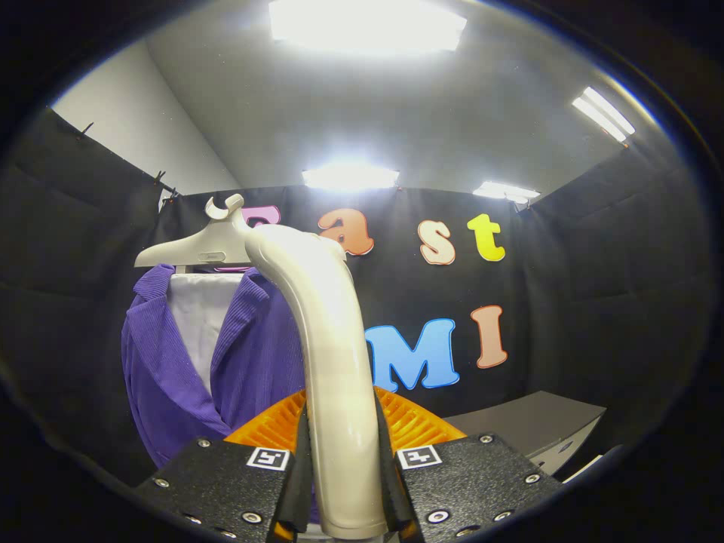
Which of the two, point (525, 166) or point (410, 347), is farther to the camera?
point (525, 166)

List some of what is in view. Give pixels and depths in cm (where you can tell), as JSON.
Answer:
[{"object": "cream hanger", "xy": [195, 246]}, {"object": "purple jacket", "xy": [169, 370], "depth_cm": 22.6}, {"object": "garment steamer", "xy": [326, 339], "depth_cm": 10.8}]

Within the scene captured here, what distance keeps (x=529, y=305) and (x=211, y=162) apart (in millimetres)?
3260

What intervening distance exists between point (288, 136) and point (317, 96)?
0.709 metres

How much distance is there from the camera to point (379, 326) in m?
0.864

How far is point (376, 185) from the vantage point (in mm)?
1108

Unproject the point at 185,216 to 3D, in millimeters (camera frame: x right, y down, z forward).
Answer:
(-818, -312, 916)

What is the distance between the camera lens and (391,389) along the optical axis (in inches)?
30.96

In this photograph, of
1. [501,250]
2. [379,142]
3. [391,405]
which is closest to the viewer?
[391,405]

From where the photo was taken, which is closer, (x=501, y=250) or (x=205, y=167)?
(x=501, y=250)

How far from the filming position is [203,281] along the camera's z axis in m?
0.298

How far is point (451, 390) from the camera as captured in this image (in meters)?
0.822

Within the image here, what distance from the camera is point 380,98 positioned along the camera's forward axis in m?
1.797

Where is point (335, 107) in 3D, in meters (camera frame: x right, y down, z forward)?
(-0.209, -1.867, 1.918)

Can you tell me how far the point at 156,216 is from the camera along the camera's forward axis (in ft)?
2.900

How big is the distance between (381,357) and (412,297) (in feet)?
0.931

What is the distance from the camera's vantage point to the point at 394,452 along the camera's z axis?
6.5cm

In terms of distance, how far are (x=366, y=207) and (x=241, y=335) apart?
883 mm
